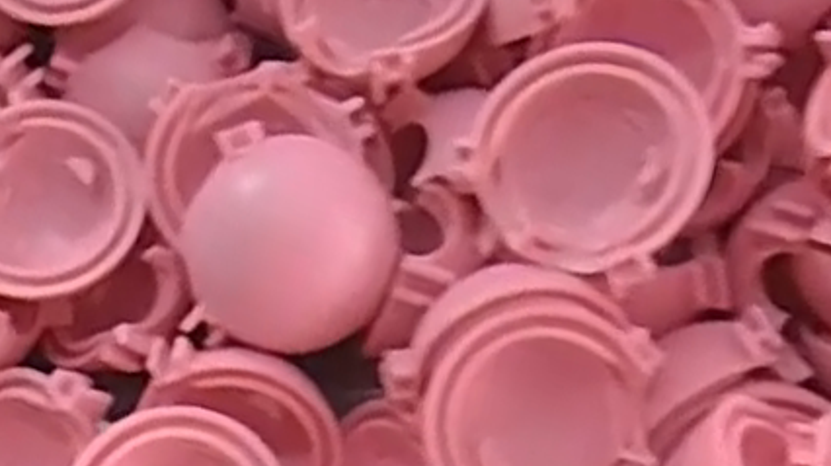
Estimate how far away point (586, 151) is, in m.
0.164
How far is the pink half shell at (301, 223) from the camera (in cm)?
17.7
